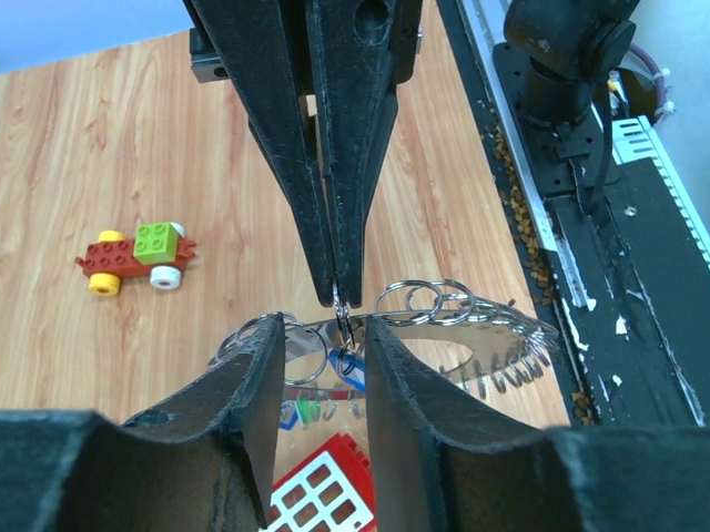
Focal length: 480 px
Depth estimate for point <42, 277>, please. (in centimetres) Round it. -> Approx. 48 centimetres.
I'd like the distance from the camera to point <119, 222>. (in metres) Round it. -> Approx. 0.50 metres.
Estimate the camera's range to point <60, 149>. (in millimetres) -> Approx. 563 millimetres.
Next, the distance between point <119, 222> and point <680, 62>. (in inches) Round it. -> Approx. 24 inches.
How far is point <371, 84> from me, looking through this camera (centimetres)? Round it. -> Approx. 12 centimetres.
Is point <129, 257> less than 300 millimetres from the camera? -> No.
